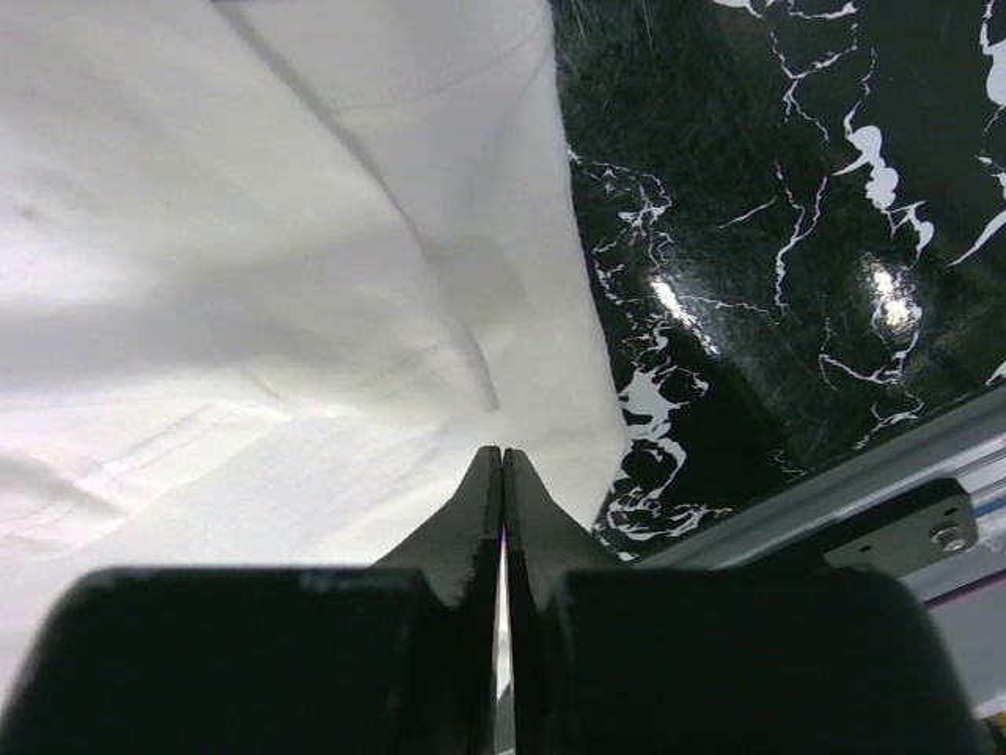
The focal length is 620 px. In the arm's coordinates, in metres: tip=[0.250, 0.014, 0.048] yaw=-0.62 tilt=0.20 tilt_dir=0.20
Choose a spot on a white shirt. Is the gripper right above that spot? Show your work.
White shirt: at (238, 283)
Spot straight below the gripper: (482, 355)
Offset right in the picture ~ -0.060 m
Offset up in the picture ~ 0.033 m
Picture right, in the arm's axes = (cos(yaw), sin(yaw)) = (cos(-0.62), sin(-0.62)) = (0.814, -0.581)
Picture up, in the arm's axes = (-sin(yaw), cos(yaw)) = (0.581, 0.814)
Move = offset right * picture right + offset up * picture up = -0.060 * (0.814, -0.581) + 0.033 * (0.581, 0.814) = (-0.030, 0.062) m
Target = tip + move = (0.250, 0.014) + (-0.030, 0.062) = (0.220, 0.076) m
Length of the move = sqrt((-0.030)**2 + 0.062**2) = 0.069 m
Lined up (within 0.02 m)? 0.069 >= 0.02, so no
